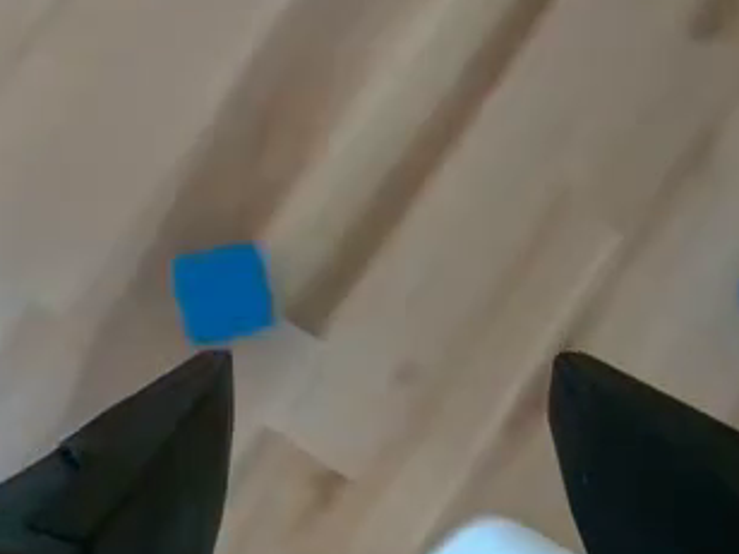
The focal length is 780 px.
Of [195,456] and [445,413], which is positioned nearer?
[195,456]

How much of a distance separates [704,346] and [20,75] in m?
0.317

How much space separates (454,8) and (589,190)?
99 millimetres

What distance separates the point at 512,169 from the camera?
33.4 cm

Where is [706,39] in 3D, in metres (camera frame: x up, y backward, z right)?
(0.108, -0.356, 0.153)

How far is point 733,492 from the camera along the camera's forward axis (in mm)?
71

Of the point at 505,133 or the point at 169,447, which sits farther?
the point at 505,133

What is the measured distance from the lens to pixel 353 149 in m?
0.314

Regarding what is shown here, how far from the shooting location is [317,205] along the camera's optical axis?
0.312 metres

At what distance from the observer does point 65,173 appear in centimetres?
28.3

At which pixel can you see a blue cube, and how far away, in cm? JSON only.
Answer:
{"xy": [221, 288], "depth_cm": 28.1}

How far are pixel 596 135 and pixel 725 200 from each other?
0.074 meters

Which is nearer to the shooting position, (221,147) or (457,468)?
(221,147)

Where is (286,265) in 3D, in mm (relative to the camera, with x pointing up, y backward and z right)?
(5, -311, -33)

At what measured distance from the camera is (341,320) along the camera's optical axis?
31.9 centimetres

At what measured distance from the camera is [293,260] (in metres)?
0.311

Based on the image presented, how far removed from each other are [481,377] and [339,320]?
0.069 meters

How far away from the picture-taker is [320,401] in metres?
0.320
